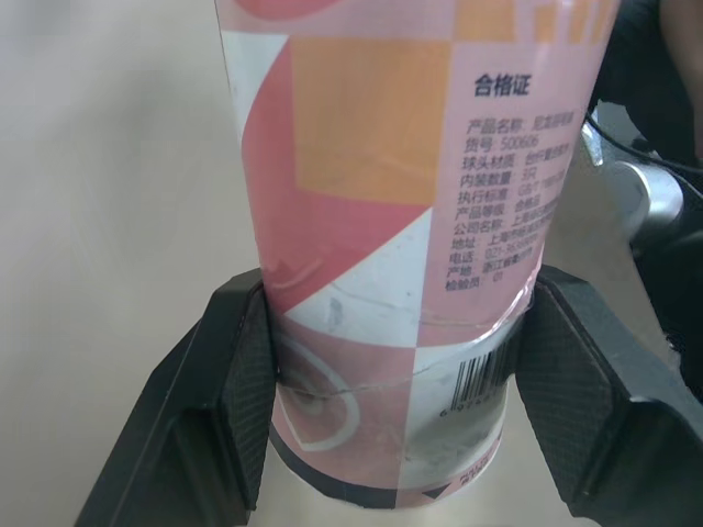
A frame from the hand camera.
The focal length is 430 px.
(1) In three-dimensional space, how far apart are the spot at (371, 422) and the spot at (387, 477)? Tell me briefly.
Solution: Estimated: 0.6in.
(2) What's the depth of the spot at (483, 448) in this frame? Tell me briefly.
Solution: Somewhere near 3.3in.
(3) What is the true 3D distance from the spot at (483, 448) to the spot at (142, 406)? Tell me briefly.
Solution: I get 2.5in.
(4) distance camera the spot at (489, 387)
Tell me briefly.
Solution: Roughly 3.0in from the viewpoint.
